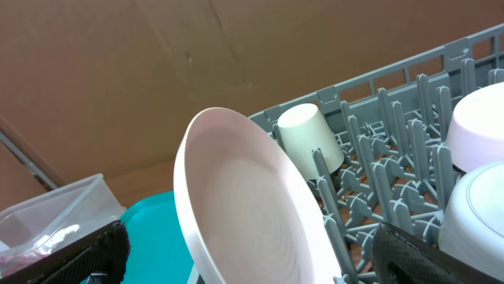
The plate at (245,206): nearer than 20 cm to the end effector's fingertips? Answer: yep
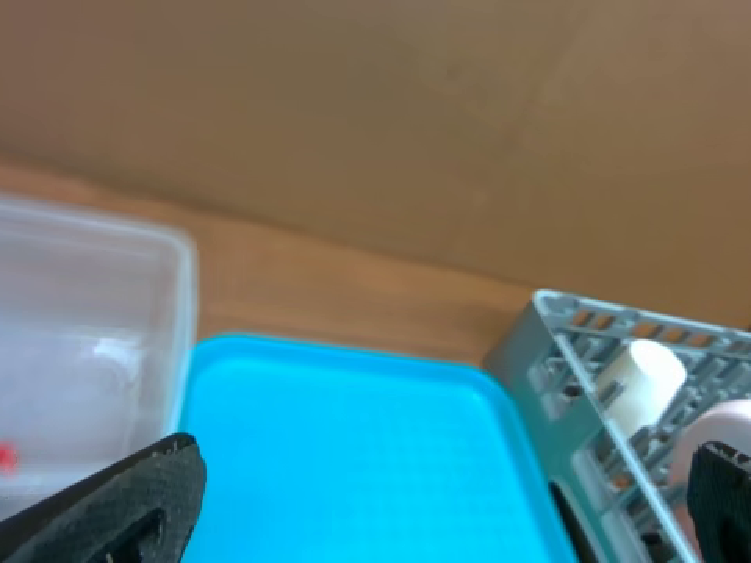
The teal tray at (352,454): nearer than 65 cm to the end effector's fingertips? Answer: yep
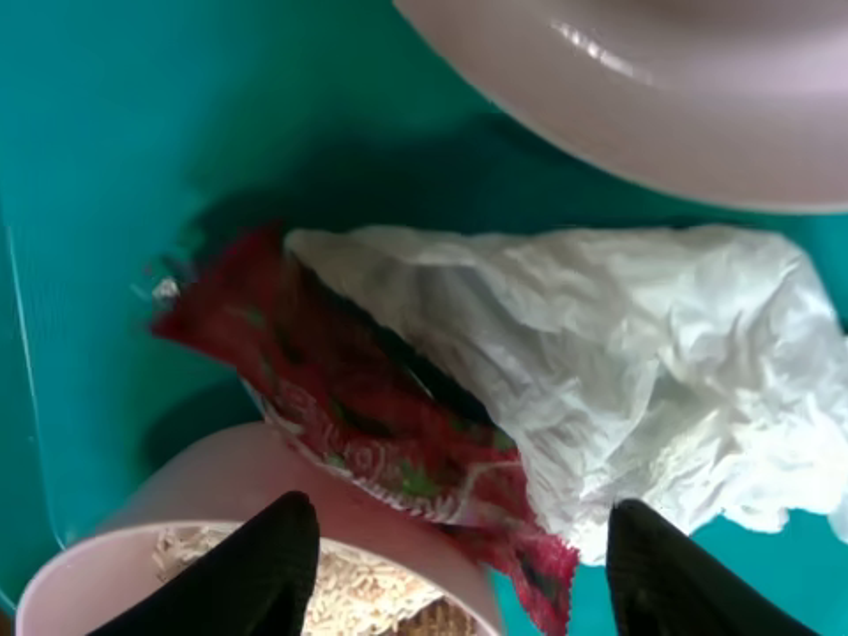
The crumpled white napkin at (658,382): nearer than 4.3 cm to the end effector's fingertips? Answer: nope
